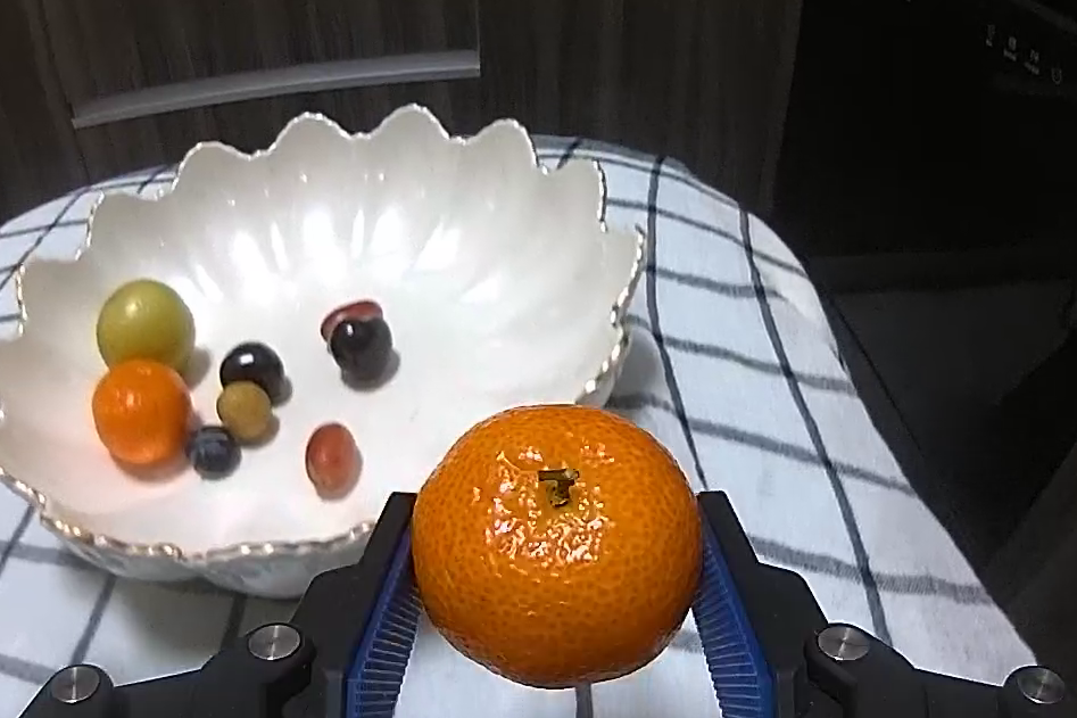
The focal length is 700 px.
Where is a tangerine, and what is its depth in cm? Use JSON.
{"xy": [555, 529], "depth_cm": 9.1}
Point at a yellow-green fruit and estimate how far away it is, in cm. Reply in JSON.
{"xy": [145, 319], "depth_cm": 26.4}
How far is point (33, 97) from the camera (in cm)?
74.1
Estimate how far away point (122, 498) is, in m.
0.230
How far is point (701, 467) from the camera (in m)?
0.257
